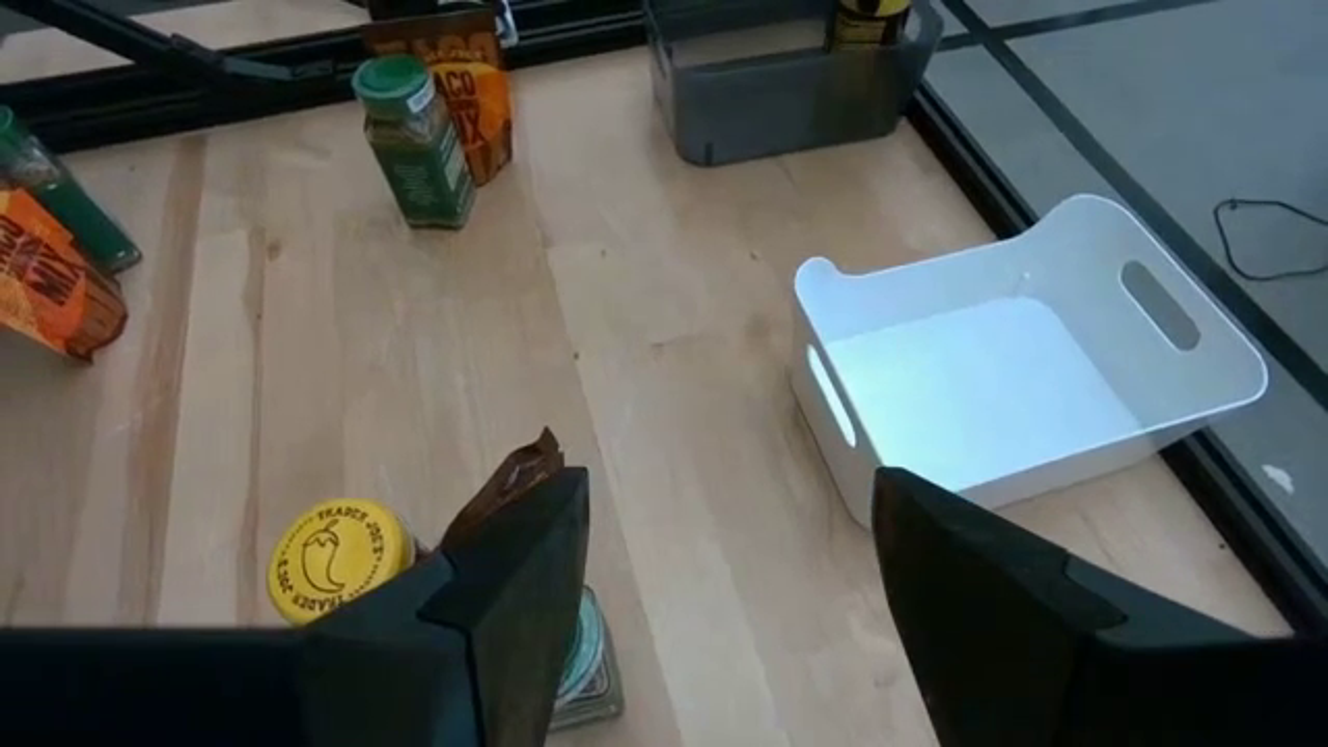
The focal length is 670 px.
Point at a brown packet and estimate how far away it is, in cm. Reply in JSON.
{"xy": [449, 38], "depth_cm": 40.9}
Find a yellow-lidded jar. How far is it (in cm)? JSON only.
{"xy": [343, 550], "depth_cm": 24.0}
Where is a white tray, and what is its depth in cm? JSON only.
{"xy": [1007, 364], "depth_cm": 40.0}
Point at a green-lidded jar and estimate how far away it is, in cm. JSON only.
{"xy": [407, 123], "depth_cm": 39.8}
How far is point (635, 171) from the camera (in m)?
0.501
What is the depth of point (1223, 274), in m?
1.516
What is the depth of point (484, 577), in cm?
6.8
